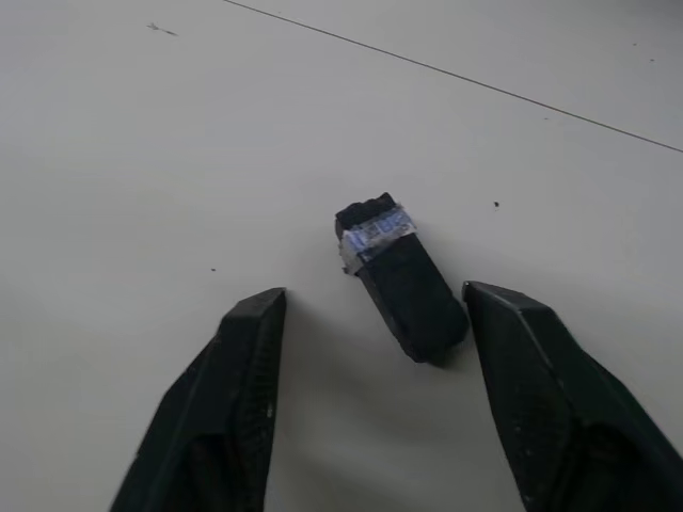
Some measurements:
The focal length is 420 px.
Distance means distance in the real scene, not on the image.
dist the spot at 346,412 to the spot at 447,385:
24 millimetres.
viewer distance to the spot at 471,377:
95 millimetres.
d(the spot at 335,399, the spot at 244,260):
39 millimetres.
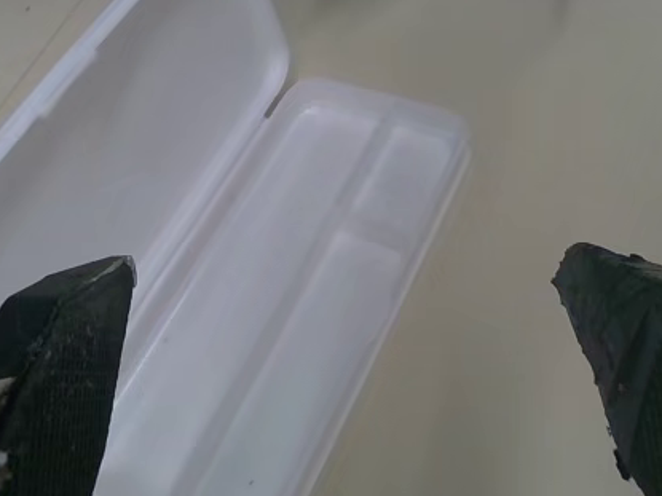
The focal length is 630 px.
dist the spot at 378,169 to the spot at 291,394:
100 millimetres.
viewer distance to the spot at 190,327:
242 millimetres.
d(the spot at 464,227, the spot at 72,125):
146 millimetres.
